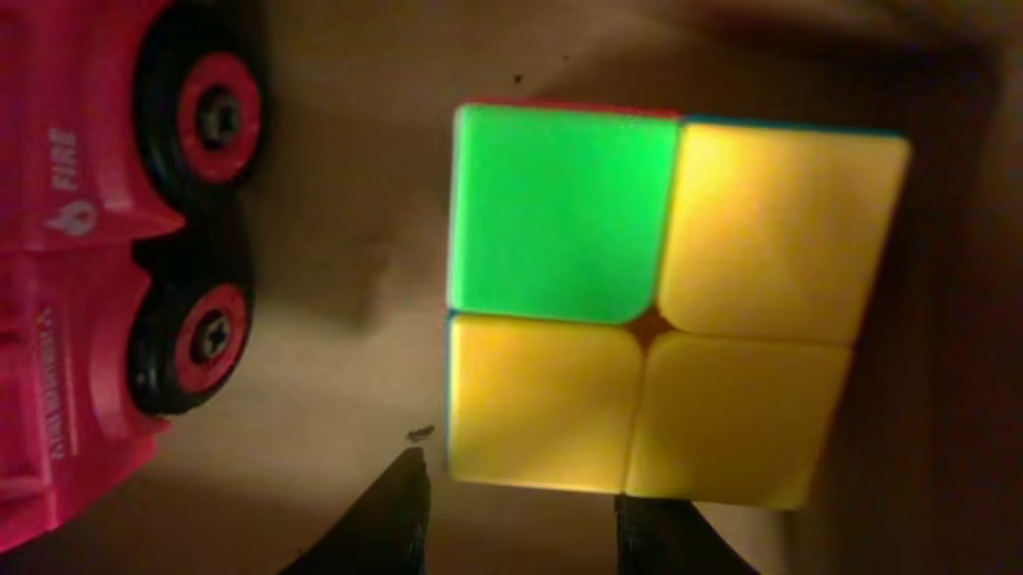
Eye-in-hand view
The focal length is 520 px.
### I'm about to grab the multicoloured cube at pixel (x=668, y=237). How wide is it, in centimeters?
5.3

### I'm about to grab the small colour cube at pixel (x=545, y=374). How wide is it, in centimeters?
2.6

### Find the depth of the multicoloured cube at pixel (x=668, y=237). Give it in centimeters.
6.4

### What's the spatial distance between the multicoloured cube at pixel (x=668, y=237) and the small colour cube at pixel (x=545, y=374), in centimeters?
2.4

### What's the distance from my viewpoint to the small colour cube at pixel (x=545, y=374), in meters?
0.071

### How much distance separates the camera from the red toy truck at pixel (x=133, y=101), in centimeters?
7.8

